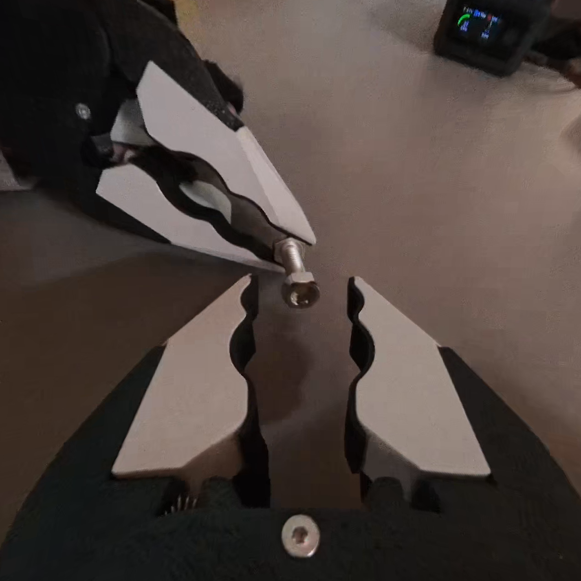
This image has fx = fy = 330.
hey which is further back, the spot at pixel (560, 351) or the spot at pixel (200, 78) The spot at pixel (560, 351)
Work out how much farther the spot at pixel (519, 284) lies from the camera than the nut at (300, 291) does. 35mm
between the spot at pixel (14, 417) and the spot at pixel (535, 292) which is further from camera The spot at pixel (535, 292)
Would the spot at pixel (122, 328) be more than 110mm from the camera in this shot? Yes
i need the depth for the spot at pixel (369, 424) 69mm
